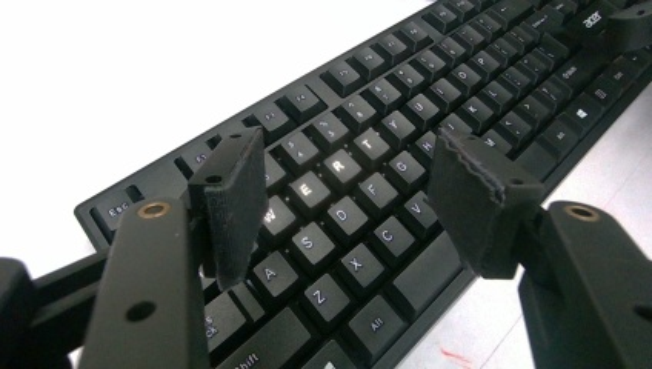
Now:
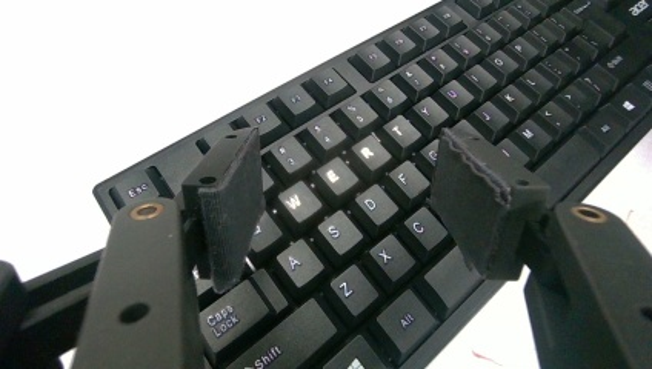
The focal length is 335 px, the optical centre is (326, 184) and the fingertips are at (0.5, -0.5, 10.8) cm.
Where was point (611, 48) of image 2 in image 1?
[566, 59]
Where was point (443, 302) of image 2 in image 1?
[411, 305]
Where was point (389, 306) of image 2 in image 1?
[360, 311]
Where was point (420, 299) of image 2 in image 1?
[389, 303]
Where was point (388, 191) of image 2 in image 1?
[358, 202]
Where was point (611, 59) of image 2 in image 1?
[566, 70]
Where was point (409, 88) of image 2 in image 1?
[378, 102]
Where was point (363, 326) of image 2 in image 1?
[336, 331]
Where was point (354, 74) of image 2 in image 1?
[326, 90]
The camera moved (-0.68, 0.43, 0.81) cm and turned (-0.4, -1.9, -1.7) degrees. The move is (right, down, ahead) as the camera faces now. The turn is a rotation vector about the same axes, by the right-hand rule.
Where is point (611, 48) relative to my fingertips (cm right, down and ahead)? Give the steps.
Match in image 1: (566, 59)
Lens distortion: small
With the camera's turn undone = (566, 59) rotated by (0.4, 1.9, 1.7) degrees = (588, 61)
Parallax in x = 588 - 611 = -23 px
Pixels from centre = 588 - 326 = 262 px
Depth = (focal length * move right - pixels from centre * move ahead) / parallax = (335 * (-0.68) - 262 * 0.81) / (-23) = (-227.8 - 212.22) / (-23) = -440.02 / (-23) = 19.1 cm
Right of the camera ≈ 16.4 cm
Down from the camera ≈ -7.9 cm
Offset = (right, down, depth) - fingertips = (16.4, -7.9, 19.1) - (0.5, -0.5, 10.8) = (15.9, -7.4, 8.3) cm
Between the fingers? no
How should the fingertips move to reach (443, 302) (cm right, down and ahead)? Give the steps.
Match in image 1: (411, 305)
Lens distortion: small
With the camera's turn undone = (411, 305) rotated by (0.4, 1.9, 1.7) degrees = (419, 306)
Parallax in x = 419 - 443 = -24 px
Pixels from centre = 419 - 326 = 93 px
Depth = (focal length * move right - pixels from centre * move ahead) / parallax = (335 * (-0.68) - 93 * 0.81) / (-24) = (-227.8 - 75.33) / (-24) = -303.13 / (-24) = 12.6 cm
Right of the camera = (x - centre x) * depth / focal length = (443 - 326) * 12.6 / 335 = 4.4 cm
Down from the camera = (y - centre y) * depth / focal length = (302 - 184) * 12.6 / 335 = 4.4 cm
Offset = (right, down, depth) - fingertips = (4.4, 4.4, 12.6) - (0.5, -0.5, 10.8) = (3.9, 4.9, 1.8) cm
Between the fingers? no
